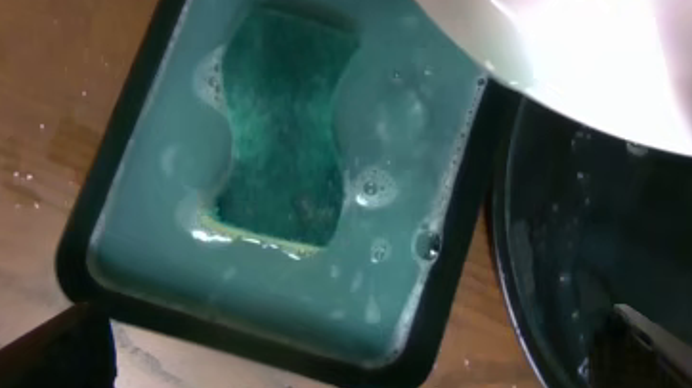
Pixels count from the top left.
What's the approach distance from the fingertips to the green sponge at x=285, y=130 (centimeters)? 23 centimetres
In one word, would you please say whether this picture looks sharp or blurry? Blurry
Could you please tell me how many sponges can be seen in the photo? Just one.
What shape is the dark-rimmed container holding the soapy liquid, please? It is rectangular with rounded corners.
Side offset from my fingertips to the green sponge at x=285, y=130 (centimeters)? left 4 centimetres
